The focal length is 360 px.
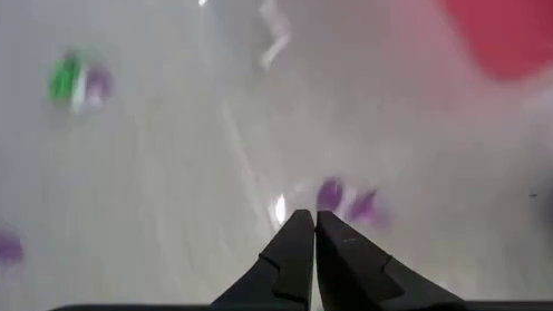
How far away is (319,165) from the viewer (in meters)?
0.222

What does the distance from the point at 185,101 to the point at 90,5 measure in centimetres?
11.1

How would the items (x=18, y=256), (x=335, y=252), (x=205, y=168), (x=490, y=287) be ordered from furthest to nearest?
(x=18, y=256) → (x=205, y=168) → (x=490, y=287) → (x=335, y=252)

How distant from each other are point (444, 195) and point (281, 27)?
0.146 metres

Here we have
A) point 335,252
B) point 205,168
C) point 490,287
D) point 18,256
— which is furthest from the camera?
point 18,256

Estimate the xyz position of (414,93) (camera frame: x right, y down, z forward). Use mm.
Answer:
(82, -37, 216)

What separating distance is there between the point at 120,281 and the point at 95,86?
0.136 metres

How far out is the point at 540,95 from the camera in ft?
0.658

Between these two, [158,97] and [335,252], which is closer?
[335,252]

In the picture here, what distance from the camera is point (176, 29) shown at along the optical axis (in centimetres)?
25.6

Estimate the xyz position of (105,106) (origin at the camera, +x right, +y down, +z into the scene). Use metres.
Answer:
(-0.120, -0.034, 0.260)

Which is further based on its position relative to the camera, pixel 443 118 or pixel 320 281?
pixel 443 118

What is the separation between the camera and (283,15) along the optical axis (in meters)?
0.241

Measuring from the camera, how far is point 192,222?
23.4 cm

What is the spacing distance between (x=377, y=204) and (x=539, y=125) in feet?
0.328

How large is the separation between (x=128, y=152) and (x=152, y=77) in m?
0.054

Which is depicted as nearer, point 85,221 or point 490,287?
point 490,287

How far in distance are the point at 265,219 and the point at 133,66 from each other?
14.3cm

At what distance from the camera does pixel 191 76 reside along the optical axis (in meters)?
0.249

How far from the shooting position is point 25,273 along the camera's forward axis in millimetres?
255

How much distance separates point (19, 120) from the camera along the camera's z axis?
274mm

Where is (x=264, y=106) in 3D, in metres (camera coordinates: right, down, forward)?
(-0.007, -0.031, 0.234)

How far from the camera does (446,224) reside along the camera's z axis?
201mm
